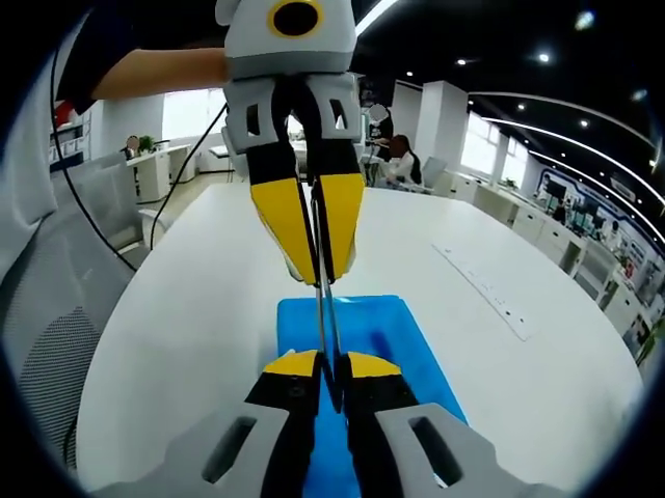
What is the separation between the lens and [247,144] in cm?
9.1

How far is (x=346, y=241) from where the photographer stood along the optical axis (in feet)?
0.311

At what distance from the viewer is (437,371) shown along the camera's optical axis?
0.462 feet

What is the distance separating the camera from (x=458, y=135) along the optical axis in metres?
3.396

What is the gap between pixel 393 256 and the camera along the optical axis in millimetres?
390

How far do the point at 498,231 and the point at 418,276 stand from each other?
1.914 feet

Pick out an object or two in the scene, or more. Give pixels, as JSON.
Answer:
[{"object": "tweezers", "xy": [324, 301]}]

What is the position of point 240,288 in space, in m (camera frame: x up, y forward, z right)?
(-0.046, 0.267, -0.123)

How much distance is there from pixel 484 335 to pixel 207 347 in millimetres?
344

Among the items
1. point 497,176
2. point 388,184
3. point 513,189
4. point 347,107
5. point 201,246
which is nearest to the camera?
point 347,107

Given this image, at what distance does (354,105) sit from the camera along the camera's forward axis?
0.108 meters

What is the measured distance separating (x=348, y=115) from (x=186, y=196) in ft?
11.288

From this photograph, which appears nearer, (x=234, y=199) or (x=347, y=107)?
(x=347, y=107)

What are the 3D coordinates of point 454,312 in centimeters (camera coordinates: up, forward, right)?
(-8.5, 27.6, 17.4)

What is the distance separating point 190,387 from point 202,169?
4.818 metres

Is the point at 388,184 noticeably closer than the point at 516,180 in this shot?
Yes

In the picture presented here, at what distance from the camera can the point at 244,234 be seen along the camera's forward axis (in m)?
0.392

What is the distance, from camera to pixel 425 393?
0.480 feet
